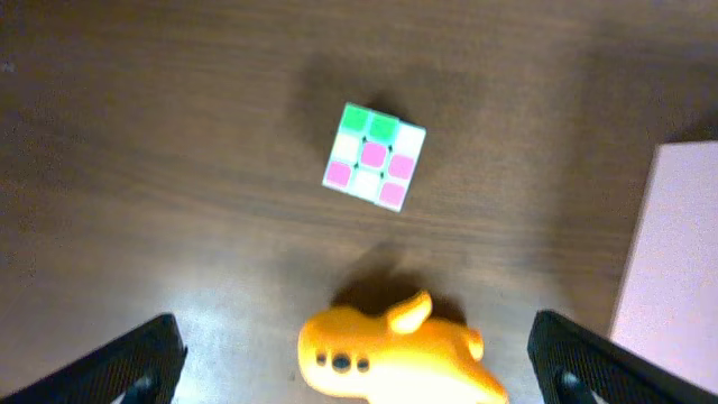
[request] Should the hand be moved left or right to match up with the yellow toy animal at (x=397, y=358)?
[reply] right
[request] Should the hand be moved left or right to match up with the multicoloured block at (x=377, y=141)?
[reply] right
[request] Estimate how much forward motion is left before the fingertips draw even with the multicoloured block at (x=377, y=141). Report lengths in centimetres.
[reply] 16.2 cm
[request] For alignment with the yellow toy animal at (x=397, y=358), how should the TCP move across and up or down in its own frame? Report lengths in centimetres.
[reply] right 2.7 cm and down 13.6 cm
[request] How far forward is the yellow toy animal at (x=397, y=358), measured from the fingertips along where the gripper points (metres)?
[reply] 0.109 m
